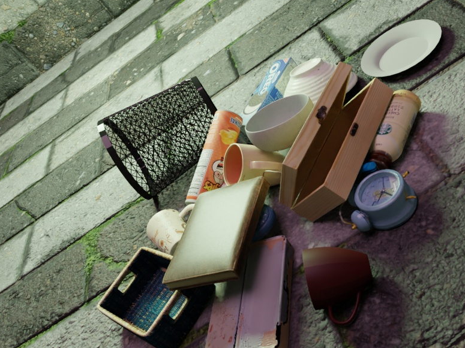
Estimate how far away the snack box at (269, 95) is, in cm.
126.8
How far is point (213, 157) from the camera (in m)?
1.122
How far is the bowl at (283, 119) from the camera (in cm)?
101.9
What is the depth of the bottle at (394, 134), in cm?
94.3
